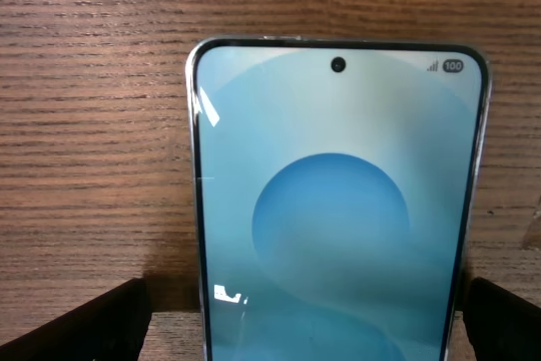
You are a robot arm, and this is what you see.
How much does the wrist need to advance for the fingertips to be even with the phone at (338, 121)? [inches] 0.4 inches
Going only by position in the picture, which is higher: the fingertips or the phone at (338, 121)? the phone at (338, 121)
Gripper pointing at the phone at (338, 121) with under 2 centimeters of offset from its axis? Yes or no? no
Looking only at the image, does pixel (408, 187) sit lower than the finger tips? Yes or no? no
